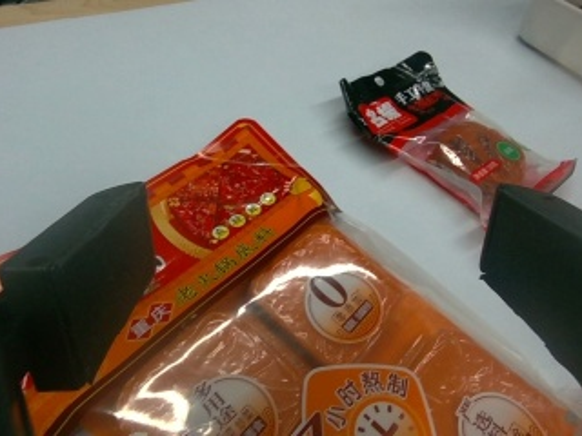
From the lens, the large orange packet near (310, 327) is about 17 cm away.
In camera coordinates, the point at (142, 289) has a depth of 9 cm.
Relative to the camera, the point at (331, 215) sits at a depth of 22 cm.
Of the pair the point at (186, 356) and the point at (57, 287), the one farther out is the point at (186, 356).
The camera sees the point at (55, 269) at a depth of 6 cm.
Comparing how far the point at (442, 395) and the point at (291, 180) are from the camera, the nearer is the point at (442, 395).
